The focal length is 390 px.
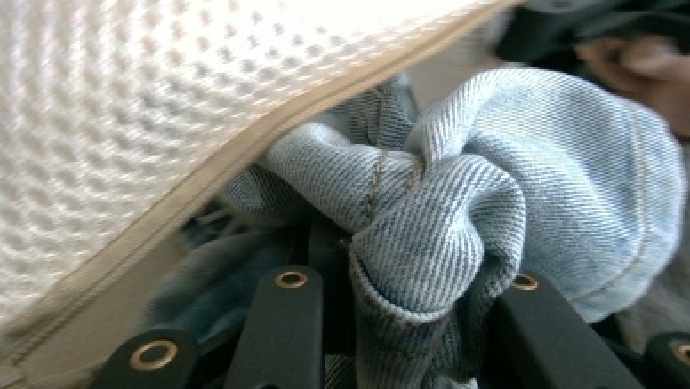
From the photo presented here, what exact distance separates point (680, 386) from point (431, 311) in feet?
0.113

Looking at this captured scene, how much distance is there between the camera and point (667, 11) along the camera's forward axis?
0.389ft

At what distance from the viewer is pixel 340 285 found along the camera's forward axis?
8.2 centimetres

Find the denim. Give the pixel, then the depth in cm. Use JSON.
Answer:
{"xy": [452, 249], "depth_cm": 6.4}

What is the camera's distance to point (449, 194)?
0.215ft

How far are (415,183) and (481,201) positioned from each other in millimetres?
12

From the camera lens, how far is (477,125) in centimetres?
7.9

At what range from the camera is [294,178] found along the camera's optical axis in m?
0.084

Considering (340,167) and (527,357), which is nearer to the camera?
(527,357)

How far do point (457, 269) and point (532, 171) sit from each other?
26mm

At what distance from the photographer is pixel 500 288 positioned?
0.069m

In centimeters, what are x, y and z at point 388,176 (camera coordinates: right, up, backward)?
(0.8, 0.3, -7.3)

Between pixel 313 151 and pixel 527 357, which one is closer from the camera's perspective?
pixel 527 357

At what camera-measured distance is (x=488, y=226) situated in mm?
69

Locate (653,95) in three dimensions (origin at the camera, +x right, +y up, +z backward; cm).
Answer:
(14.9, 4.8, -18.3)

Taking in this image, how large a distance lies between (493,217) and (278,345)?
4.3cm

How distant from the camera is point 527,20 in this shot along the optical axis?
0.366ft
